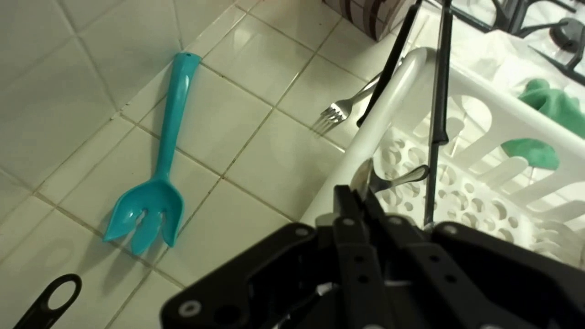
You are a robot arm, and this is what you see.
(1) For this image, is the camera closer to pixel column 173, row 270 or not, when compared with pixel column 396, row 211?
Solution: Yes
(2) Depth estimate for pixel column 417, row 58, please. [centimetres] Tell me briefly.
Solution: About 33.1 cm from the camera.
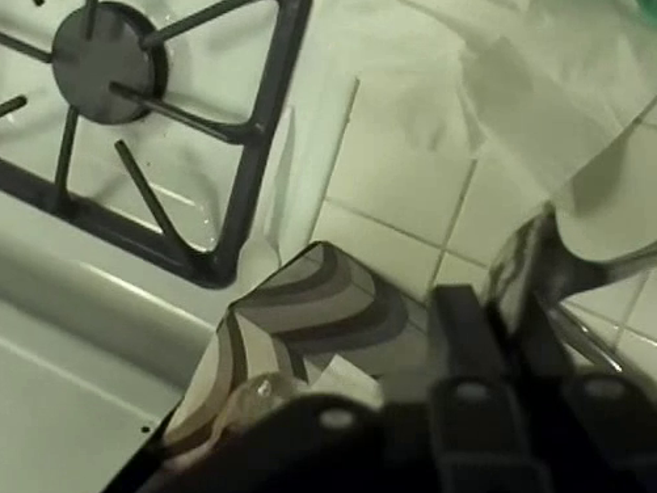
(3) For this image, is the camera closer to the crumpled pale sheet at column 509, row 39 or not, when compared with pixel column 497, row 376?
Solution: No
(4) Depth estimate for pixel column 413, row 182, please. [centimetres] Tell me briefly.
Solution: About 57.3 cm from the camera.
